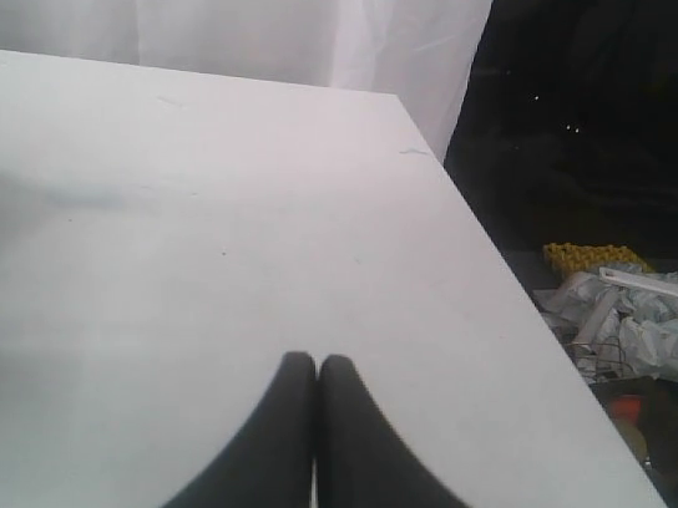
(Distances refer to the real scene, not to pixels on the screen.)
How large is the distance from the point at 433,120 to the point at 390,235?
41.1 cm

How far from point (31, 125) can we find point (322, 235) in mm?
298

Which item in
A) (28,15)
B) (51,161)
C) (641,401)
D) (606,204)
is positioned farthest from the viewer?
(606,204)

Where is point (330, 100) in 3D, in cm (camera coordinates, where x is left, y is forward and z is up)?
(1.0, 74.5, 18.8)

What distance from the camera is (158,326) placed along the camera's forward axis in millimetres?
383

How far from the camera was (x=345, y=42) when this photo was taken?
0.787 m

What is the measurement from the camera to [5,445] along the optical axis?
0.300 metres

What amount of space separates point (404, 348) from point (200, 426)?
0.145 m

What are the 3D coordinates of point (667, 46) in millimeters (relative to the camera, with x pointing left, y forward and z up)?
(-1014, 1938, 643)

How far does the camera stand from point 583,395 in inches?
16.00

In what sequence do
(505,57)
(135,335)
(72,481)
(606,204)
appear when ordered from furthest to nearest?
(606,204) > (505,57) > (135,335) > (72,481)

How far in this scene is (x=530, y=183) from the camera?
2169 mm

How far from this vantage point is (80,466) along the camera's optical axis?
298 mm

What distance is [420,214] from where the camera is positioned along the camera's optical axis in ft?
1.828

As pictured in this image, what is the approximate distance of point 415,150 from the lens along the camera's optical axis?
0.670m

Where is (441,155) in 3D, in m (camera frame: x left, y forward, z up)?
(-0.153, 0.921, 0.148)

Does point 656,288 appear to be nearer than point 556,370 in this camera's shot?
No

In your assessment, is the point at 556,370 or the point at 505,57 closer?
the point at 556,370

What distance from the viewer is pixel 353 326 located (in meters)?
0.417

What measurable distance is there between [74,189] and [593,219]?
2.051m

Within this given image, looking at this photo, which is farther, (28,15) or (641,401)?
(641,401)

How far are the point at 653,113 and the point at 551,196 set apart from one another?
0.411 metres

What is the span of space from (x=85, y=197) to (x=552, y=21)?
1.713 meters
